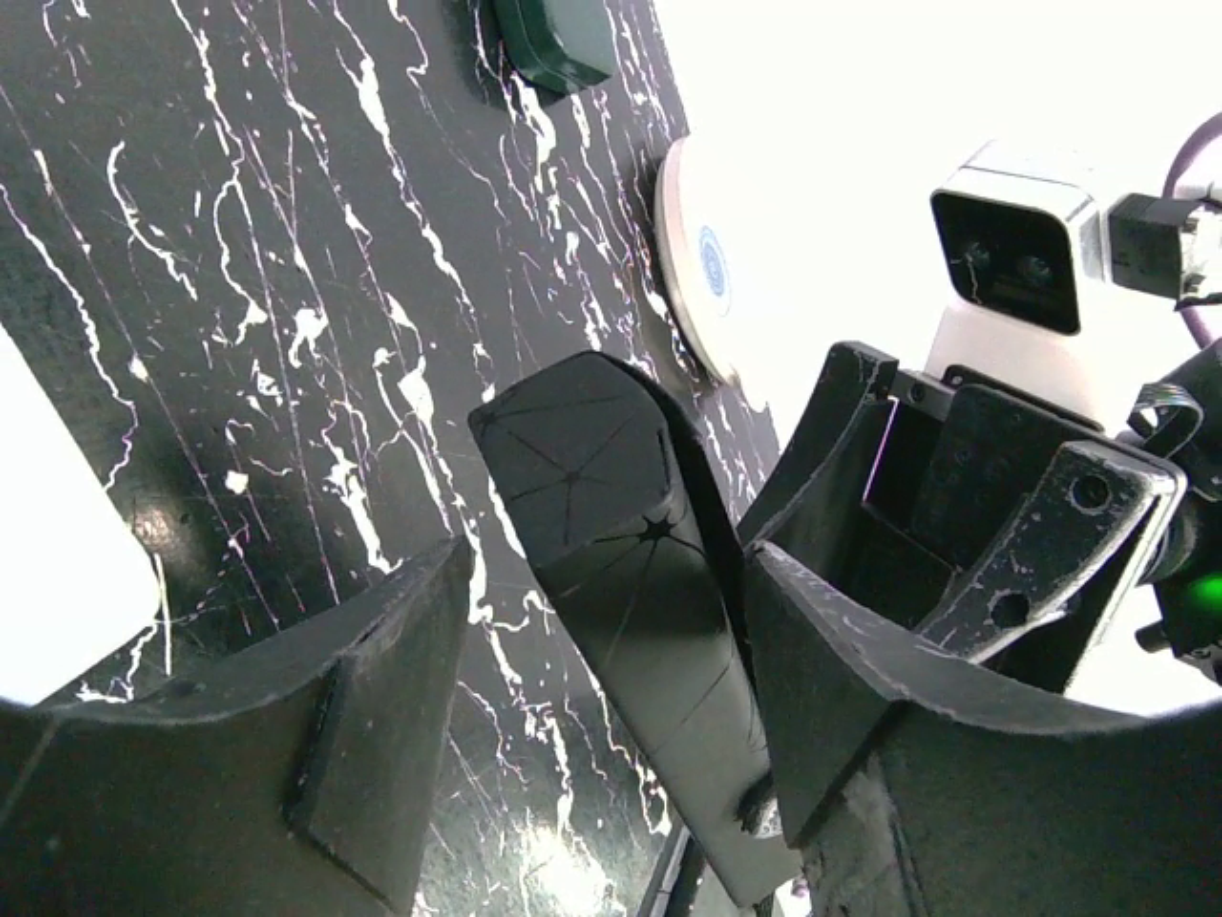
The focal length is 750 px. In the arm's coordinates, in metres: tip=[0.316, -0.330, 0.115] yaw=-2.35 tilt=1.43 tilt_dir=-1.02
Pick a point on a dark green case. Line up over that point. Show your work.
Dark green case: at (558, 39)
Spot straight below the gripper: (604, 562)
Gap right in the picture: about 0.065 m (as if seen from straight overhead; perspective puts the point's pixel left of the landing spot)
Gap up in the picture: about 0.282 m
Picture right, in the arm's axes = (cos(yaw), sin(yaw)) = (cos(-2.35), sin(-2.35)) = (-0.703, -0.711)
Picture up, in the arm's axes = (-sin(yaw), cos(yaw)) = (0.711, -0.703)
Move = gap right * picture right + gap up * picture up = 0.065 * (-0.703, -0.711) + 0.282 * (0.711, -0.703) = (0.155, -0.244) m
New position = tip + move = (0.316, -0.330) + (0.155, -0.244) = (0.471, -0.574) m
Length of the move = sqrt(0.155^2 + (-0.244)^2) = 0.289 m
Already lined up (within 0.02 m)? 0.289 >= 0.02, so no
